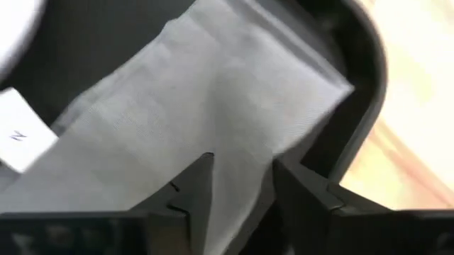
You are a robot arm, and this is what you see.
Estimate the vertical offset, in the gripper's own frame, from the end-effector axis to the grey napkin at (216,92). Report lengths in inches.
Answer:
up: 0.9 inches
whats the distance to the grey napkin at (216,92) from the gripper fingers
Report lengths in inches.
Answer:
2.7 inches
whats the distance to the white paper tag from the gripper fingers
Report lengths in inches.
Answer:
4.5 inches
